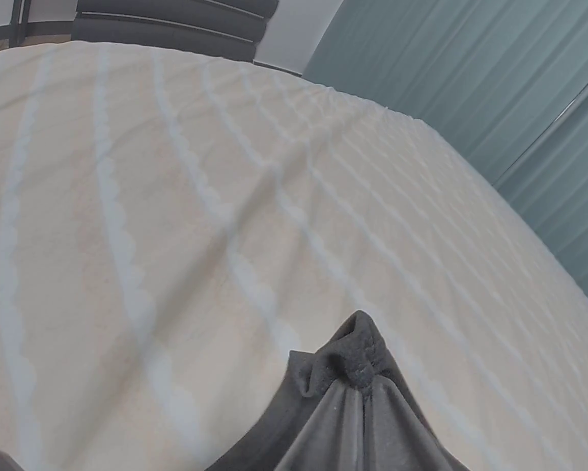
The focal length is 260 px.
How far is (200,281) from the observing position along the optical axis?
16.9 cm

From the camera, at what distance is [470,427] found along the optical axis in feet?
0.506

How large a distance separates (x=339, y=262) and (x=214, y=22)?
1.824m

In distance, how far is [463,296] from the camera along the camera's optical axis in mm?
271

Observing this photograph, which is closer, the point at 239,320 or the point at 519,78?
the point at 239,320

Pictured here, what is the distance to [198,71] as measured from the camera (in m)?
0.375

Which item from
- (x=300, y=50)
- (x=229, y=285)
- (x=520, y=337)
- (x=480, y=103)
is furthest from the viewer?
(x=300, y=50)

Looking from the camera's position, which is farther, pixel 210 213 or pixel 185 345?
pixel 210 213

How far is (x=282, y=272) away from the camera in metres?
0.202

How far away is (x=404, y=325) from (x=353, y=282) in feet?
0.199

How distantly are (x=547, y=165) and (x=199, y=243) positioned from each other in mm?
1573

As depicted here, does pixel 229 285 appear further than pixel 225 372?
Yes

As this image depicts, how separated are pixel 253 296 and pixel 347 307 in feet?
0.244

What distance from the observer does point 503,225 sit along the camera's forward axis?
22.50 inches

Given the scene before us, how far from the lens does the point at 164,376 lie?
0.128 m

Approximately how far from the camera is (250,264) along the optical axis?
196 millimetres

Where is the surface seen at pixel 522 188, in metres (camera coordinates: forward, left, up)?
(1.050, -1.182, 0.269)

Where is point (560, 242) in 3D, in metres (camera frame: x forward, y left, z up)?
(0.923, -1.357, -0.026)

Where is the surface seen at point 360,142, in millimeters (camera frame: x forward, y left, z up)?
(474, -119, 176)

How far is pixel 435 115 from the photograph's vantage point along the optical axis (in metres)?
1.381

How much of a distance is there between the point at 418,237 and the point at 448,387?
0.197 meters

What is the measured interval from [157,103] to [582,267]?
1.750 meters

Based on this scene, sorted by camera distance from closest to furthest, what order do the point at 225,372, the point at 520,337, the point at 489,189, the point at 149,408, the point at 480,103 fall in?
the point at 149,408, the point at 225,372, the point at 520,337, the point at 489,189, the point at 480,103
